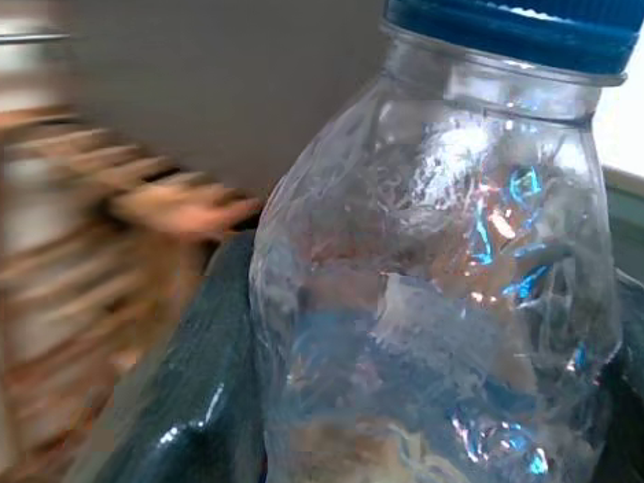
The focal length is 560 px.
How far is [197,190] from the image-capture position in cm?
52.8

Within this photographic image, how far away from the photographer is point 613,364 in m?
0.065

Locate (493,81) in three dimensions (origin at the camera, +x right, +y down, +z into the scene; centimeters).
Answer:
(2.0, -1.9, 6.3)

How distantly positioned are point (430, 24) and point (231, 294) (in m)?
0.042

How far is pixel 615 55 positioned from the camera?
5.9 centimetres

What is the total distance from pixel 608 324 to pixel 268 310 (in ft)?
0.140

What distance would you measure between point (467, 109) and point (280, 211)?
0.028 metres

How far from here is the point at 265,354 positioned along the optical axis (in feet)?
0.242

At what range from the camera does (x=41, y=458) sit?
904 mm

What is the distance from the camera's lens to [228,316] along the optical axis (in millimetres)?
71

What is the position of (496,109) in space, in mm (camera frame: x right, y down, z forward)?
(21, -16, 65)

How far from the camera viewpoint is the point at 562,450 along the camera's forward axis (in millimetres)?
67

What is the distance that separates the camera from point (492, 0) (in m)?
0.058

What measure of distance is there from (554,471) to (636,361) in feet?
0.057

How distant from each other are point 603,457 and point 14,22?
64.3 cm

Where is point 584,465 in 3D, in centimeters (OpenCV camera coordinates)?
(3.2, 2.8, 6.8)

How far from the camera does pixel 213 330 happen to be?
0.068 metres
